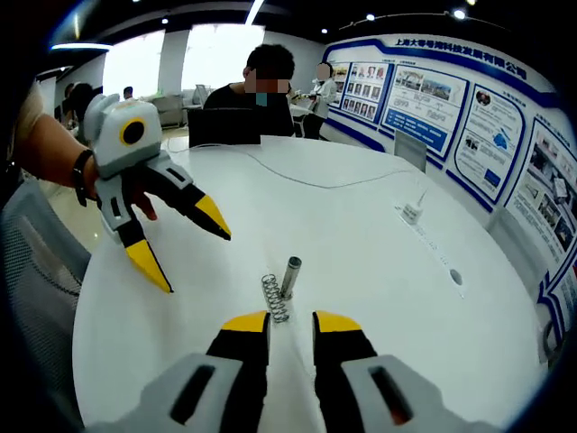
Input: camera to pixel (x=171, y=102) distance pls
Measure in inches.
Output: ~114 inches.
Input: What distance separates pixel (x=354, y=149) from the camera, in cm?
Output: ~76 centimetres.
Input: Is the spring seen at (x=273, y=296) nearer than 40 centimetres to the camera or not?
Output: Yes.
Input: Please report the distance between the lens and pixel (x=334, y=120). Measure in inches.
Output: ~131 inches.
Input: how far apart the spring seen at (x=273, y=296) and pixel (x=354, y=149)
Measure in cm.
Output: ~76 centimetres.
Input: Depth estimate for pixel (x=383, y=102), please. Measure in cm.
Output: ~210 centimetres.
